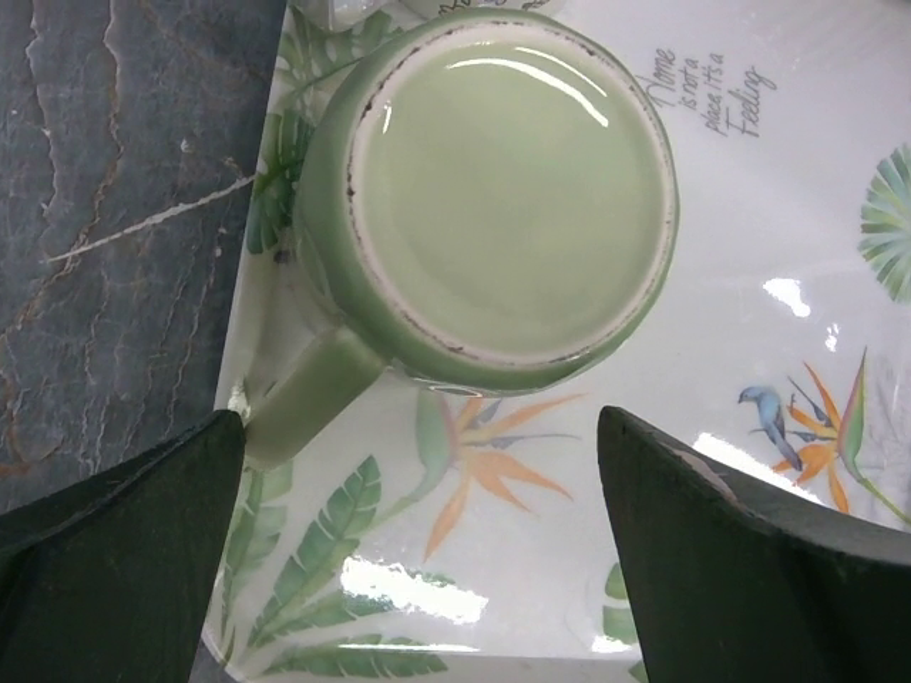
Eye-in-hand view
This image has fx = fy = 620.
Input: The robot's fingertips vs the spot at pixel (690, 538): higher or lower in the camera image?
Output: Higher.
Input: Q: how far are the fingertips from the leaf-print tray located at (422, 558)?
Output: 8.2cm.
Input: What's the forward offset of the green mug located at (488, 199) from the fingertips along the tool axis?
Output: 1.9cm.
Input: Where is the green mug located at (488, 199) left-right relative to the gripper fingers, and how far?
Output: 1.5cm to the right.
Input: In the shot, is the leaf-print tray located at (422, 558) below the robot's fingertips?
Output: Yes.
